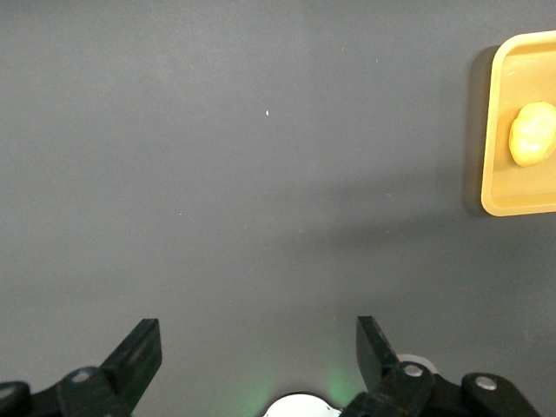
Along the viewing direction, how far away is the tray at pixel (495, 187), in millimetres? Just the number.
544
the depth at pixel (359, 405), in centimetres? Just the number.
8.3
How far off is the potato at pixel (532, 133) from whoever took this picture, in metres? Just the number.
0.478
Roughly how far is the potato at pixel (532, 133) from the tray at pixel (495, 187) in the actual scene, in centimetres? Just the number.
9.9
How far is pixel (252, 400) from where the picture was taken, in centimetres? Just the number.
68.2
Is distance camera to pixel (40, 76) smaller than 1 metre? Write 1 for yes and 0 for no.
1
